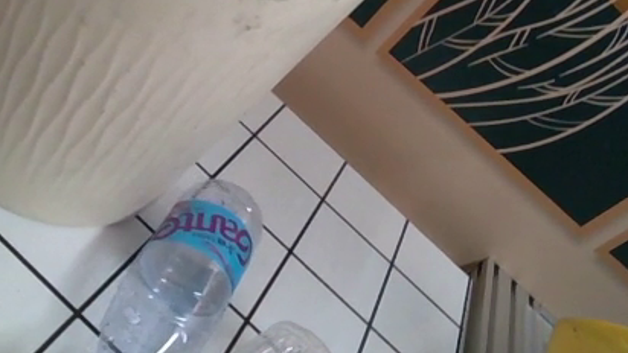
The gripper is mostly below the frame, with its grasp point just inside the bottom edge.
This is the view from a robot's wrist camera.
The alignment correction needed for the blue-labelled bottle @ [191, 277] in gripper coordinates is 4 cm left and 19 cm down.
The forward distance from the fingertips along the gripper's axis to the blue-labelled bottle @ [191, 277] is 24 cm.
